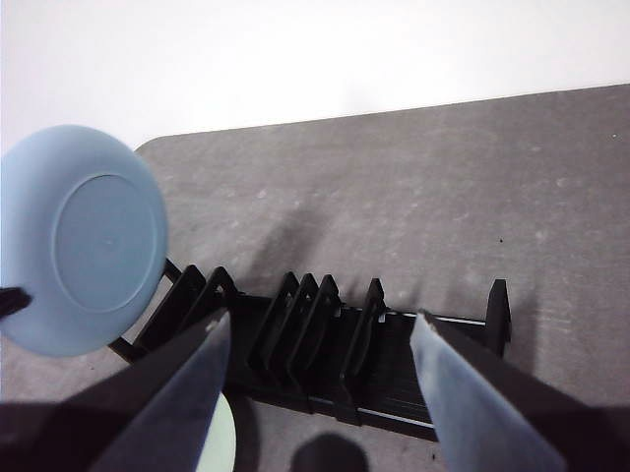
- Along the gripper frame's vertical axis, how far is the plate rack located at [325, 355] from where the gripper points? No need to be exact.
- 21 cm down
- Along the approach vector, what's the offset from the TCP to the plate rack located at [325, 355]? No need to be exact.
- 28 cm
